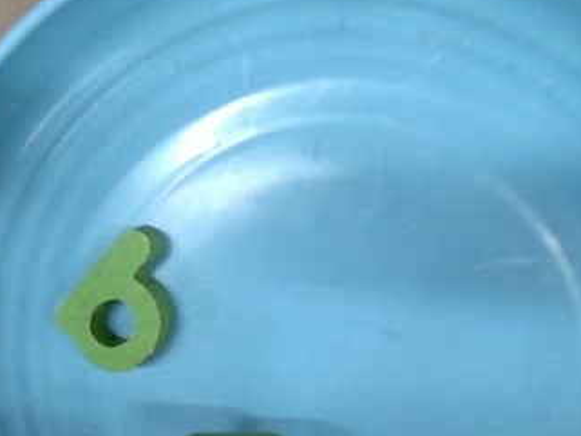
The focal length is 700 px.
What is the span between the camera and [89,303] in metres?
0.163

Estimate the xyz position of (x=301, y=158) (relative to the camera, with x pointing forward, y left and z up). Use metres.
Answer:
(0.160, -0.002, 0.013)

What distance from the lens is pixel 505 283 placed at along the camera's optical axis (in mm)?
156

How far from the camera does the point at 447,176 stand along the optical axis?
15.5 cm

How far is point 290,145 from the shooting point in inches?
6.28

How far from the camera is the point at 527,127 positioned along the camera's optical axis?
5.95 inches

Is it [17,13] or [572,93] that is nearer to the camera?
[572,93]

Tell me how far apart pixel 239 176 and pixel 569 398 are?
9.0 cm

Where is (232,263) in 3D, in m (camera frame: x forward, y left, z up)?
(0.164, 0.014, -0.011)

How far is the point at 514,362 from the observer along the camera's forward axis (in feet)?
0.514

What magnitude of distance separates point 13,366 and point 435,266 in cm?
10.5

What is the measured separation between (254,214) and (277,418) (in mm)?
49

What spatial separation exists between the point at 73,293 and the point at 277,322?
0.160ft

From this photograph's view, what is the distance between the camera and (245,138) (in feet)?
0.528

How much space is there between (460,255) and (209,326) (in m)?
0.061

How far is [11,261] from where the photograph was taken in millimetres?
166

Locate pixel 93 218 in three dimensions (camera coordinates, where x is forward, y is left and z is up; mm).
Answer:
(166, 47, 0)

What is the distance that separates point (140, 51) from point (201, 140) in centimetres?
2.3

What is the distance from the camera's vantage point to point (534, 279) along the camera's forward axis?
0.508 feet
